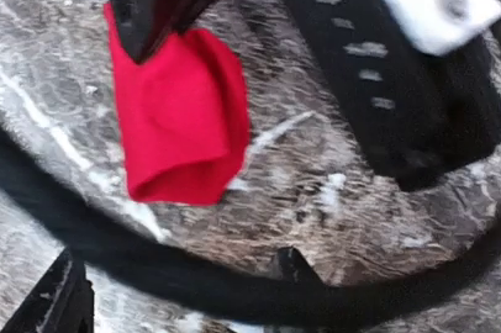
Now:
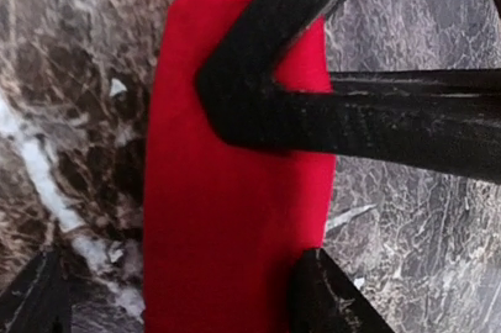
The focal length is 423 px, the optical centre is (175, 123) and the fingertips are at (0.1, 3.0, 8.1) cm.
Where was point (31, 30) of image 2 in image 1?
[45, 78]
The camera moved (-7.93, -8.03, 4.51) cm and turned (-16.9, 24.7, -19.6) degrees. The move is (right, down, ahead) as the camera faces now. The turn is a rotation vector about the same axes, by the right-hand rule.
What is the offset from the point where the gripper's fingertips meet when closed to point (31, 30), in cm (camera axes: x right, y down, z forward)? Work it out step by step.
Same point in image 1: (45, 78)
Lens distortion: noticeable, but triangulation still works here
With the camera's turn undone = (45, 78) rotated by (16.9, -24.7, 19.6) degrees = (-170, -190)
Disparity in y = -190 - 30 = -220 px
Pixels from centre = -190 - 123 = -313 px
Depth = (focal length * move down - pixels from centre * move ahead) / disparity = (423 * (-8.03) - (-313) * 4.51) / (-220) = (-3396.69 - (-1411.63)) / (-220) = -1985.06 / (-220) = 9.0 cm
Right of the camera ≈ -3.3 cm
Down from the camera ≈ -2.1 cm
From the fingertips = (right, down, depth) - fingertips = (-3.3, -2.1, 9.0) - (0.1, 3.0, 8.1) = (-3.4, -5.1, 0.9) cm
Is that point where the fingertips would close? no
